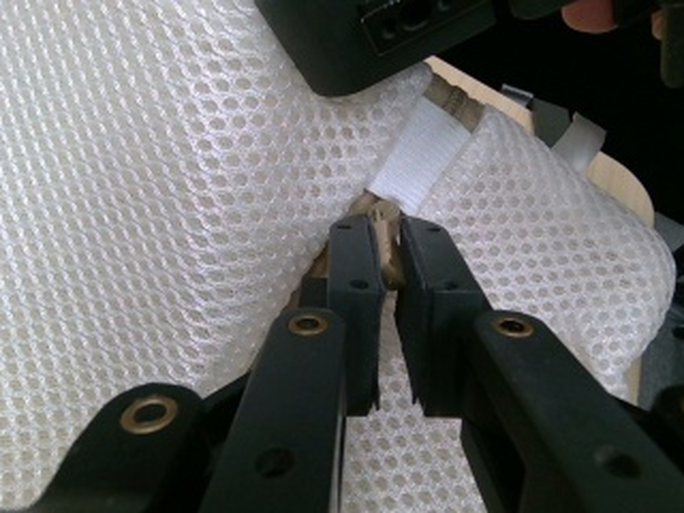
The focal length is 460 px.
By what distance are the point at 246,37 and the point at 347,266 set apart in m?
0.058

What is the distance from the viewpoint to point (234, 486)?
47mm

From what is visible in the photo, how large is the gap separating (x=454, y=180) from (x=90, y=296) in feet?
0.336

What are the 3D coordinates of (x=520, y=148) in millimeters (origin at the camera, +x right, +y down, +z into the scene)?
(51, -31, 131)

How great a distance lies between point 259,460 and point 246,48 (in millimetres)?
89

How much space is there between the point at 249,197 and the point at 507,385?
3.16 inches

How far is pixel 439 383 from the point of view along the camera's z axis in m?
0.080

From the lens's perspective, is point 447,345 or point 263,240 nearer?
point 447,345

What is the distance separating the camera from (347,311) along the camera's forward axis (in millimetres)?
81

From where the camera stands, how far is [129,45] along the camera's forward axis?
0.371 ft

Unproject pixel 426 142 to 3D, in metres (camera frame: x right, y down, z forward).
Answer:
(0.023, -0.031, 0.125)

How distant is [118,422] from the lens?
0.194 feet

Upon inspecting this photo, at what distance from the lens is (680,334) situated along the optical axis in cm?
102.7

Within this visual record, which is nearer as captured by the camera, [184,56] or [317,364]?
[317,364]

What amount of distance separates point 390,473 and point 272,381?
6.9cm

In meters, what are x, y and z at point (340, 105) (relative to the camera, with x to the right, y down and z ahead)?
(0.000, -0.037, 0.114)

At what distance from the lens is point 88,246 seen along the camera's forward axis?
0.123m

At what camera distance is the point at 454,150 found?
0.126 m

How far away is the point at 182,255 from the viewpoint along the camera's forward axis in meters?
0.119

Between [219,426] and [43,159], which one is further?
[43,159]

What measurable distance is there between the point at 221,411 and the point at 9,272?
0.091 m
